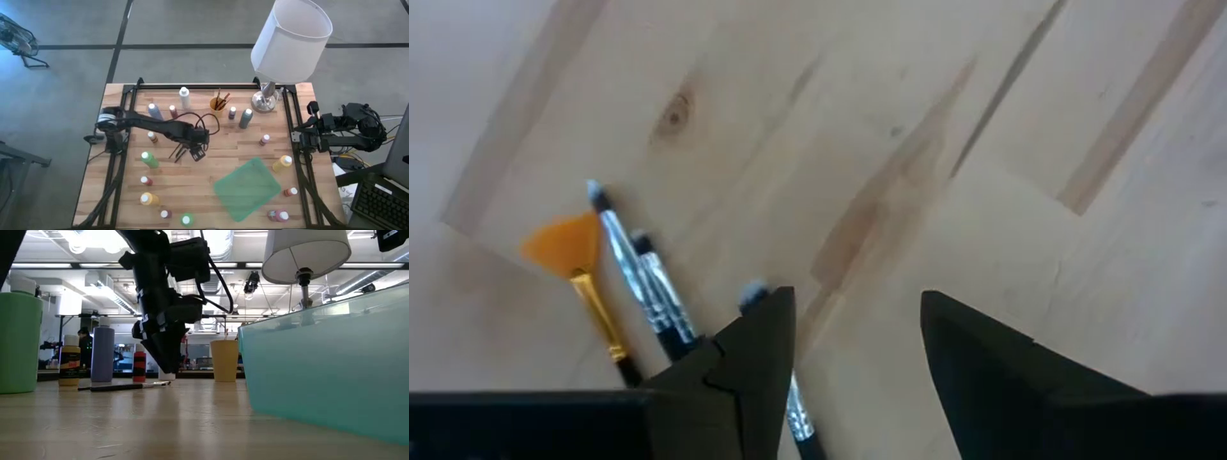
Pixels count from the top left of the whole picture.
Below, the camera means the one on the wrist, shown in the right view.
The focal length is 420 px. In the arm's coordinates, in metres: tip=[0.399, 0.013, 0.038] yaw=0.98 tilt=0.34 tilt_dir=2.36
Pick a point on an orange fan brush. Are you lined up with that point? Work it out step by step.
Orange fan brush: pixel (570, 249)
Going straight down, the gripper lands at: (847, 290)
Gap right in the image ≈ -0.089 m
Gap up in the image ≈ 0.014 m
Image right, in the arm's axes = (cos(yaw), sin(yaw)) = (cos(0.98), sin(0.98)) = (0.557, 0.830)
Image up, in the arm's axes = (-sin(yaw), cos(yaw)) = (-0.830, 0.557)
Move = gap right × image right + gap up × image up = -0.089 × (0.557, 0.830) + 0.014 × (-0.830, 0.557) = (-0.061, -0.066) m
Target = tip + move = (0.399, 0.013) + (-0.061, -0.066) = (0.338, -0.053) m
Length of the move = √((-0.061)² + (-0.066)²) = 0.090 m
Lined up (within 0.02 m)? 0.090 ≥ 0.02, so no
